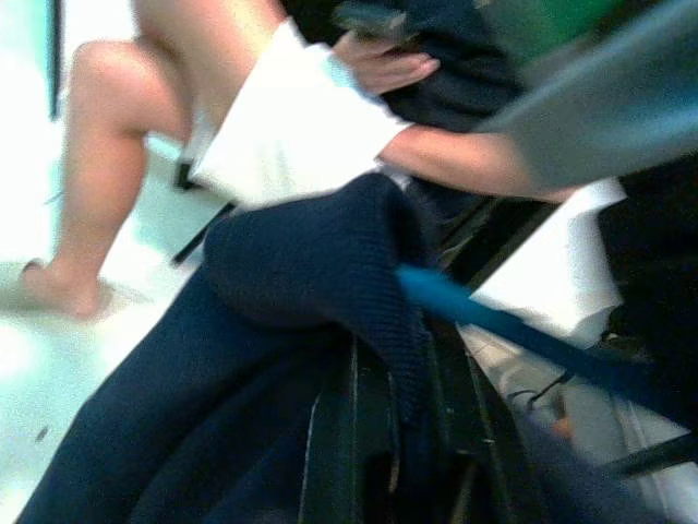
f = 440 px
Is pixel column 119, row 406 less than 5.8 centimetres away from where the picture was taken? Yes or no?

No

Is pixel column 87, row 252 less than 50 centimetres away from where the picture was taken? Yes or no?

No

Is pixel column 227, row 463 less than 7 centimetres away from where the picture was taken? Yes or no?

No

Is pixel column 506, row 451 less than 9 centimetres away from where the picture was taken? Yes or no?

Yes

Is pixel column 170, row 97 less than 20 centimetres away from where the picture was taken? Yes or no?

No

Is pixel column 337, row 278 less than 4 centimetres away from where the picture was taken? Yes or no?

No

